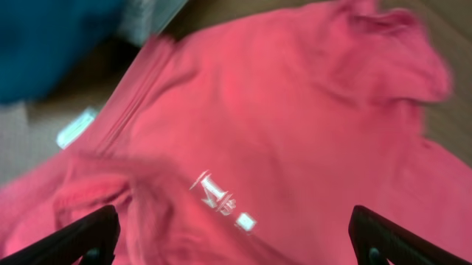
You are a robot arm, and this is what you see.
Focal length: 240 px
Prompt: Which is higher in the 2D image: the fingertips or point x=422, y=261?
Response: The fingertips.

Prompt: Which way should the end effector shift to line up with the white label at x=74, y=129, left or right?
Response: Left.

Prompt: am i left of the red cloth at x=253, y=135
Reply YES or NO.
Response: YES.

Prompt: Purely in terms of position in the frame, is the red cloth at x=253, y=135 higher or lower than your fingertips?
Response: Higher.

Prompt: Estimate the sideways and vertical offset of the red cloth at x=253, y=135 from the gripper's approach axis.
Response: Right 1.7 cm, down 3.1 cm.

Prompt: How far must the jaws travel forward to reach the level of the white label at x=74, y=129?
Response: Roughly 10.2 cm.

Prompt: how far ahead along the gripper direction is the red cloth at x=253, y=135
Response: Roughly 13.7 cm.

